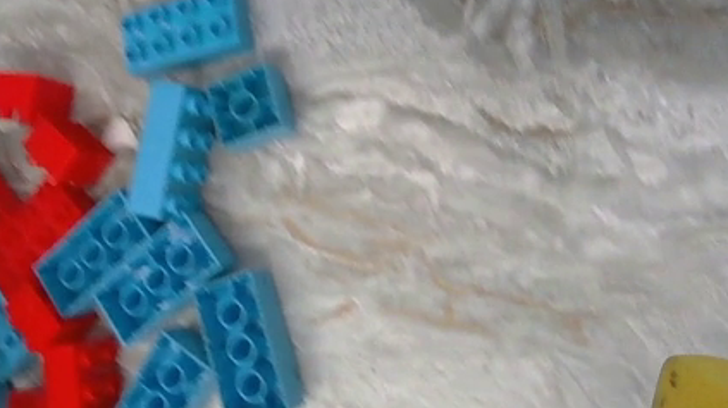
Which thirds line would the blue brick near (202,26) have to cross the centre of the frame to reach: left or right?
Right
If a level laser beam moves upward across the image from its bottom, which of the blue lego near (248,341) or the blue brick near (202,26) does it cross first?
The blue lego
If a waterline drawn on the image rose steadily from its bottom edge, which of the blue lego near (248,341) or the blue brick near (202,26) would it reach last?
The blue brick
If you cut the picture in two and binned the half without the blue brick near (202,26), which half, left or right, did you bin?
Right
